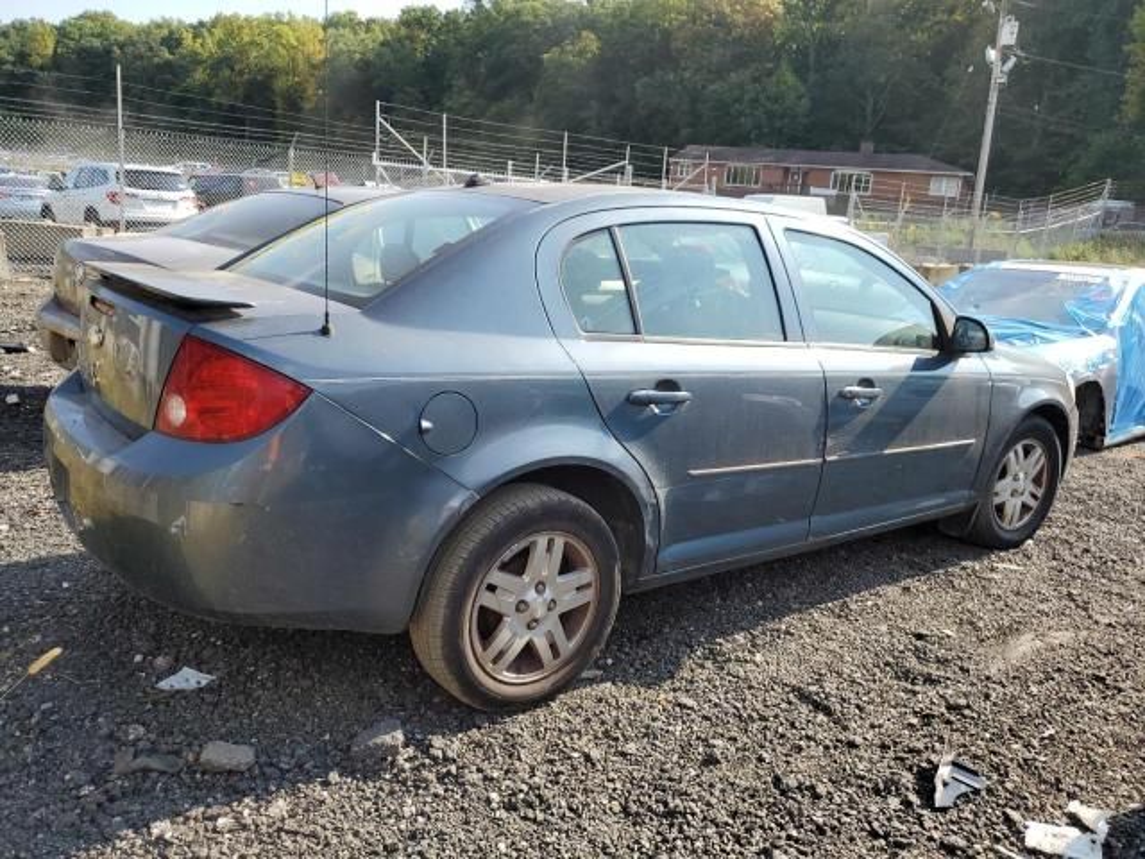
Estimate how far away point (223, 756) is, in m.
2.566
